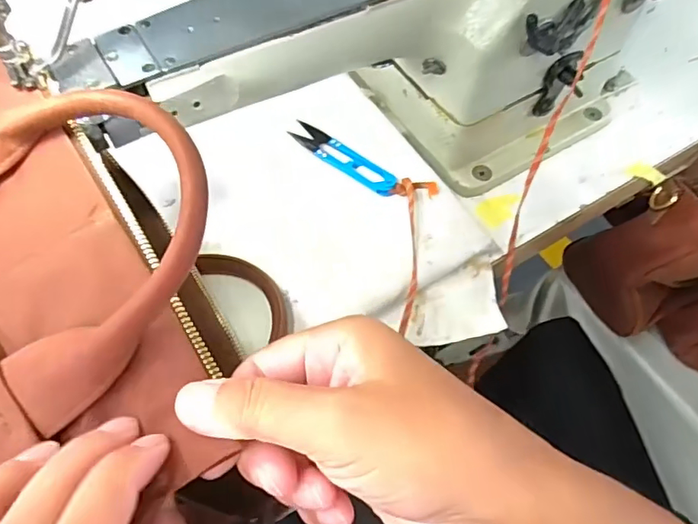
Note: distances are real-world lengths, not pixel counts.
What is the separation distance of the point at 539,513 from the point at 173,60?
10.19 inches

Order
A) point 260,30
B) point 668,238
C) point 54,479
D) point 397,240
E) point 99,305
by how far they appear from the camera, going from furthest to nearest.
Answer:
point 668,238, point 397,240, point 260,30, point 99,305, point 54,479

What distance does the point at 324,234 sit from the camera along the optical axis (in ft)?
1.264

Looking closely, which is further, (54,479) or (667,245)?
(667,245)

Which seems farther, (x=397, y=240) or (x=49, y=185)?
(x=397, y=240)

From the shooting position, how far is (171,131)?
21.6 centimetres

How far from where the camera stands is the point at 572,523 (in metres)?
0.180

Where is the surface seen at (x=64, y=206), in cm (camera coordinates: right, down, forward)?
(-12.3, -2.4, 22.8)

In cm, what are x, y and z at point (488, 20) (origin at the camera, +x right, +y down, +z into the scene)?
(8.3, -14.3, 31.2)

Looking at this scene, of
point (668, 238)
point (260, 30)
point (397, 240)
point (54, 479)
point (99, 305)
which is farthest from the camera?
point (668, 238)

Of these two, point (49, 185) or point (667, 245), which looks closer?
point (49, 185)

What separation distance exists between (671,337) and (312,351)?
1.518ft

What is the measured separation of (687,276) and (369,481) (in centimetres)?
42.2

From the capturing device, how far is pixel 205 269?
335 millimetres

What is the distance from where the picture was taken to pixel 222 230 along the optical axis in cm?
37.9

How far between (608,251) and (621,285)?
0.034 meters

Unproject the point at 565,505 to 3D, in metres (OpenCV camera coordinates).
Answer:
(0.075, 0.084, 0.182)

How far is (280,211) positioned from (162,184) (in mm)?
91

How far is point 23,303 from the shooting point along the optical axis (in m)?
0.216

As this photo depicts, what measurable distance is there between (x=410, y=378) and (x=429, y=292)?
19.2 centimetres

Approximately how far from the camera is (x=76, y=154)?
23.6cm

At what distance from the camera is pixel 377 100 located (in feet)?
1.467

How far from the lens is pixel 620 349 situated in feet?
1.927
